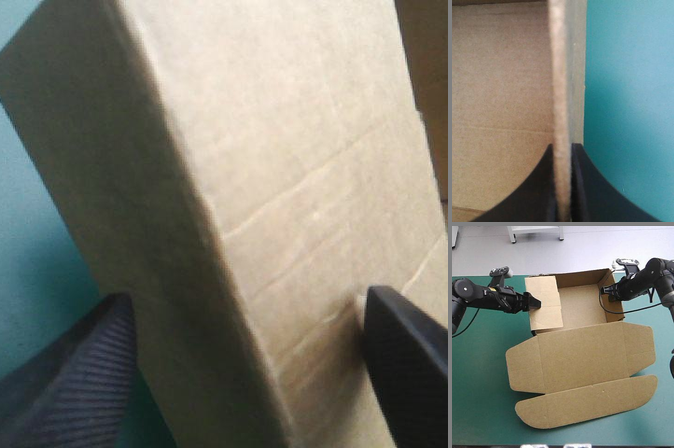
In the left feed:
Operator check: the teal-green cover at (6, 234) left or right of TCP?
Left
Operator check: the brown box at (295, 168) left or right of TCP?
Right
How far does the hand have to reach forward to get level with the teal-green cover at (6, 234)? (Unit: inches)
About 6.9 in
